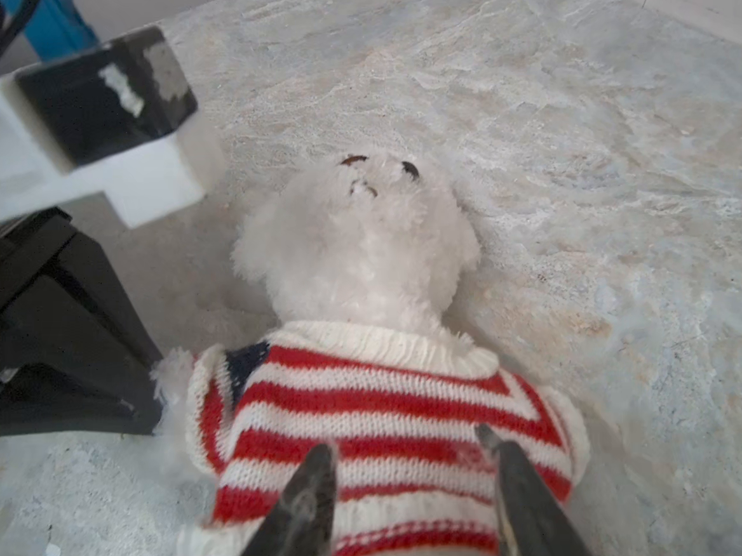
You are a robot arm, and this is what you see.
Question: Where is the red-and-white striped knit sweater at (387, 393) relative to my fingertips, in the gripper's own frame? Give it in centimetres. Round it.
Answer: left by 1, then down by 4, then forward by 6

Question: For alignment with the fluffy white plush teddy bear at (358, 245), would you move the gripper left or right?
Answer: left

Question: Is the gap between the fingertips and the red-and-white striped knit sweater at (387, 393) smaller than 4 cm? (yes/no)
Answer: No.

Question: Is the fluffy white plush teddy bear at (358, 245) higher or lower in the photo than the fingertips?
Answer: Higher.

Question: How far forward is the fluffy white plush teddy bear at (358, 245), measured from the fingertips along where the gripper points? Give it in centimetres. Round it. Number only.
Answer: 12

